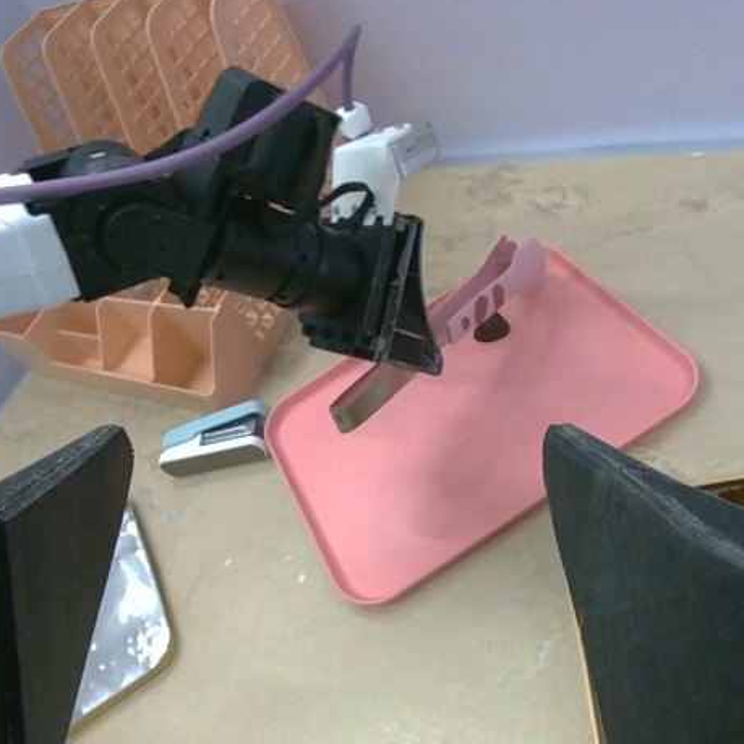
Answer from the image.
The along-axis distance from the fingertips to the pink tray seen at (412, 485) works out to 18.8 centimeters.
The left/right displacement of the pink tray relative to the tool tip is 5.6 centimeters right.
